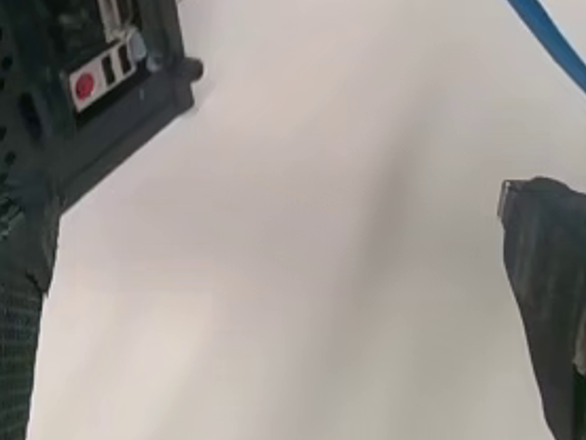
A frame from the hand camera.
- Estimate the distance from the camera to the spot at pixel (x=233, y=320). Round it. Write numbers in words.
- Ten inches.
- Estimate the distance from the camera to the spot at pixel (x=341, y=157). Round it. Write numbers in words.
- Twelve inches.
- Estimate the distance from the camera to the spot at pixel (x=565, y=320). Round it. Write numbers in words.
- Four inches.
